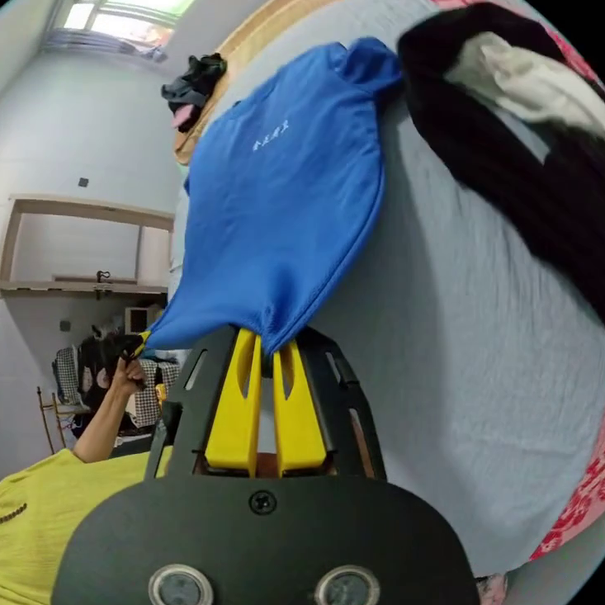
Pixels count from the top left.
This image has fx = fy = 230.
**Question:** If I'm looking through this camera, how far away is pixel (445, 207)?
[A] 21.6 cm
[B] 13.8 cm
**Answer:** A

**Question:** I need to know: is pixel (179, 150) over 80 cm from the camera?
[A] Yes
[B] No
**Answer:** A

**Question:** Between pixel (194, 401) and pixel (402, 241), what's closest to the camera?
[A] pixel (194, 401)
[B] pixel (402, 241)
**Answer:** A

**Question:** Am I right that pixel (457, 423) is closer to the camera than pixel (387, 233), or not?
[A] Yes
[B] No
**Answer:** A

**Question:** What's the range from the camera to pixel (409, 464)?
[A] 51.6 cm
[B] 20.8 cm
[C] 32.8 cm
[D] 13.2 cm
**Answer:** B

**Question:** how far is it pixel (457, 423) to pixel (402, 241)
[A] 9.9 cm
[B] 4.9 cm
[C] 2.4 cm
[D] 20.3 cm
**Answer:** D

